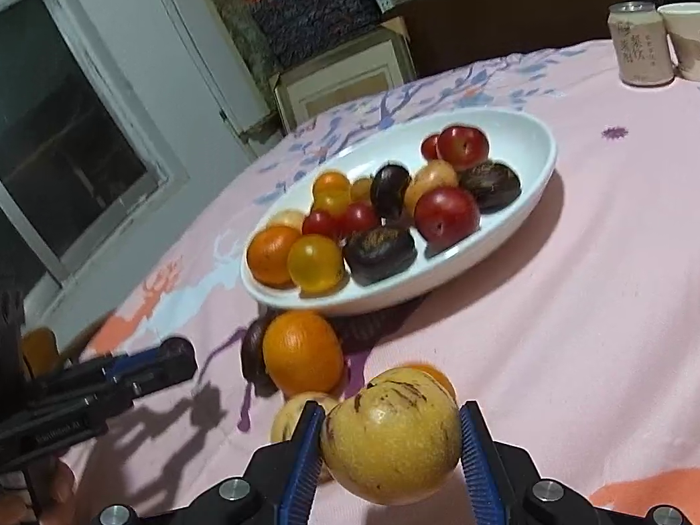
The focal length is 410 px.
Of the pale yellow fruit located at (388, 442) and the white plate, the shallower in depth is the pale yellow fruit.
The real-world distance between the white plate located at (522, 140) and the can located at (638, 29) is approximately 21 centimeters.
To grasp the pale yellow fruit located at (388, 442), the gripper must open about 4 centimeters.
